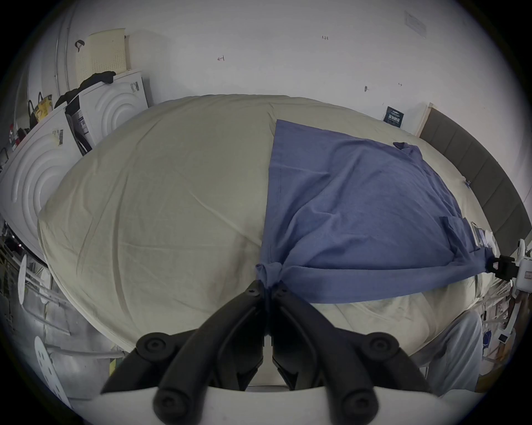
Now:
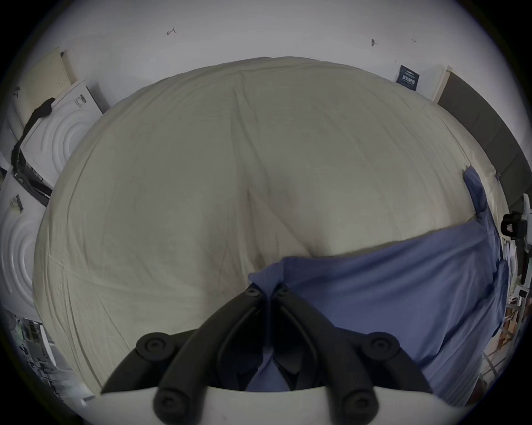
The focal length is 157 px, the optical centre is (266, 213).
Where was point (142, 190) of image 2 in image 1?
[224, 137]
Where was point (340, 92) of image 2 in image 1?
[326, 121]
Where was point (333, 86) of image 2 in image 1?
[323, 118]
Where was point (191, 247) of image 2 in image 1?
[254, 152]
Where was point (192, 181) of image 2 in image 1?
[254, 138]
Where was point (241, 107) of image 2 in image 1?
[273, 120]
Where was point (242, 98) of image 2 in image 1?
[273, 117]
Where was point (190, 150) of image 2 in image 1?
[250, 129]
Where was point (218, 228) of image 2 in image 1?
[266, 149]
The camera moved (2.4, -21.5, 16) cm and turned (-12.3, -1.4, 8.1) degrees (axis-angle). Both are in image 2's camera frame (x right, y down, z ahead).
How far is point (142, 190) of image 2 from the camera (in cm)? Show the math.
Match in image 1: (224, 137)
Lens distortion: too large to triangulate
Depth ≈ 14.9 cm
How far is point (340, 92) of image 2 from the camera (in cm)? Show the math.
Match in image 1: (326, 121)
Lens distortion: too large to triangulate
Depth ≈ 23.8 cm
